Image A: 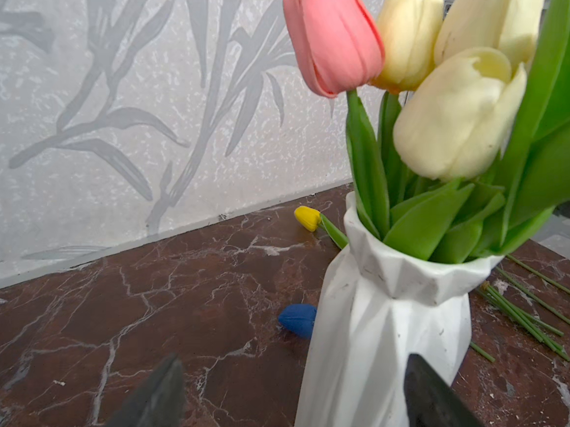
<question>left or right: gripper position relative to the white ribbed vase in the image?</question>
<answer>left</answer>
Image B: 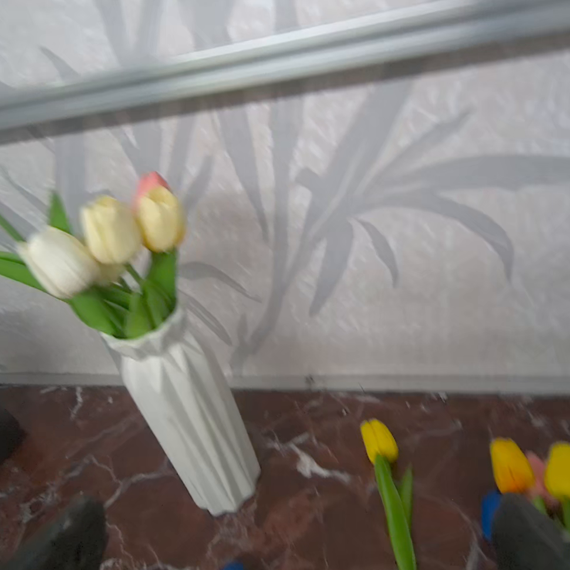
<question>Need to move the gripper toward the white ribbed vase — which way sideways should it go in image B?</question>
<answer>left</answer>
